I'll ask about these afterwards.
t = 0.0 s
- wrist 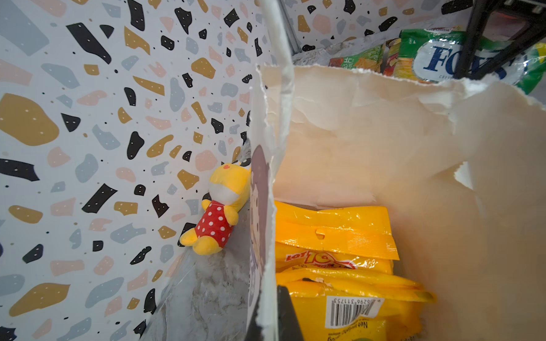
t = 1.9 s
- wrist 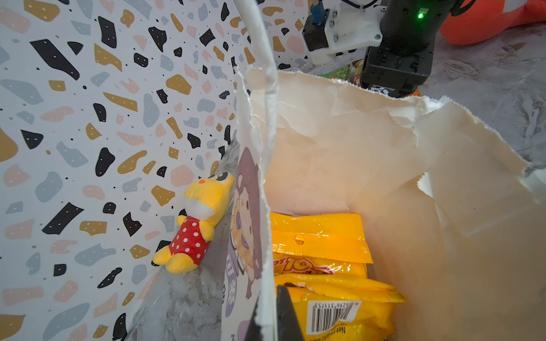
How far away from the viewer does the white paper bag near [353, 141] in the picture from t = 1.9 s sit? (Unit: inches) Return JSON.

{"value_in": 6.6}

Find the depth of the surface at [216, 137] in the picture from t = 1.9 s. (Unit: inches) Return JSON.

{"value_in": 24.0}

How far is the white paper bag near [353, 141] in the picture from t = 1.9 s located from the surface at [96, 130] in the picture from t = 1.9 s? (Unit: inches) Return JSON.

{"value_in": 17.7}

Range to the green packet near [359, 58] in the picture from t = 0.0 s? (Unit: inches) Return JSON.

{"value_in": 19.3}

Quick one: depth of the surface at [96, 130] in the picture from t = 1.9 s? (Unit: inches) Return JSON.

{"value_in": 15.3}

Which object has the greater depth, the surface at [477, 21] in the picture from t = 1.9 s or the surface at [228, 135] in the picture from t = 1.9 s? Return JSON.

{"value": "surface at [228, 135] in the picture from t = 1.9 s"}

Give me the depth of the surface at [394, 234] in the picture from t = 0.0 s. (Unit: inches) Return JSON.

{"value_in": 7.5}

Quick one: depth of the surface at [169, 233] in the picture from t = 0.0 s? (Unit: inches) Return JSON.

{"value_in": 18.7}

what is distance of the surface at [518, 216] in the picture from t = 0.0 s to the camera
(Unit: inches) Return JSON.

{"value_in": 4.0}

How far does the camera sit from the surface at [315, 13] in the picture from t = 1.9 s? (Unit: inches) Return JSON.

{"value_in": 10.1}

